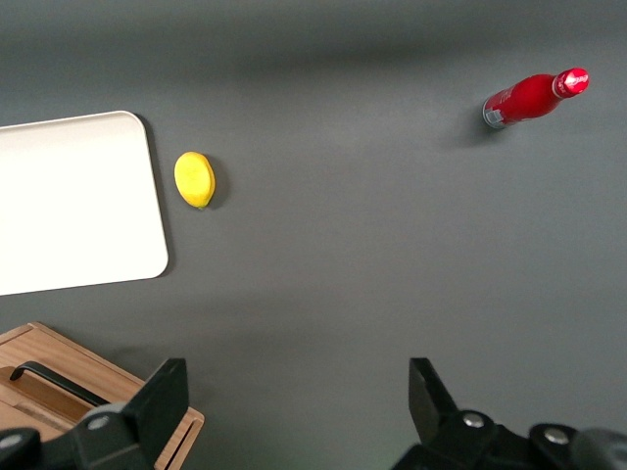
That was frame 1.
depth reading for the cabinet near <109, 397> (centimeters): 58.6
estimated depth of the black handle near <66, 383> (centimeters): 53.5
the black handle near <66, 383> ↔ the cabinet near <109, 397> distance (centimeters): 7.4
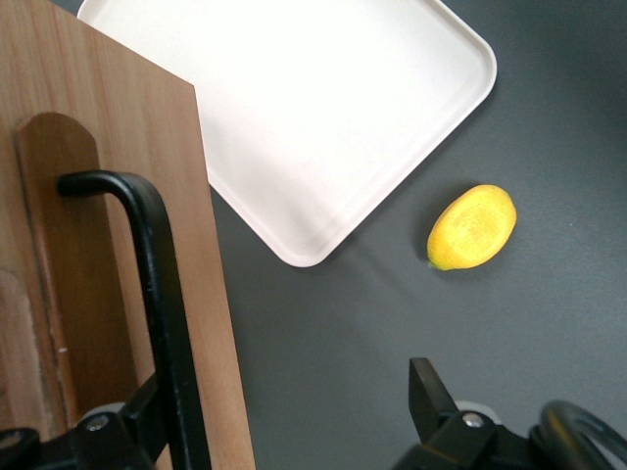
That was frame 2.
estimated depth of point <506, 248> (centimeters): 34.5
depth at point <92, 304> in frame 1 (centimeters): 63.8
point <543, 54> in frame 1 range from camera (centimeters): 57.2
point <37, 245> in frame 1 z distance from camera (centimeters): 62.2
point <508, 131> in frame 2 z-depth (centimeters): 33.4
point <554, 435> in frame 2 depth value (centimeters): 8.7
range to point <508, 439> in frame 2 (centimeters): 9.5
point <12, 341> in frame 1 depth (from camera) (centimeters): 58.9
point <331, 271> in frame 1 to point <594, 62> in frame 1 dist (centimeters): 51.9
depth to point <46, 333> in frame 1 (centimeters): 64.0
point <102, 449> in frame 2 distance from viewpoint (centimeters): 8.5
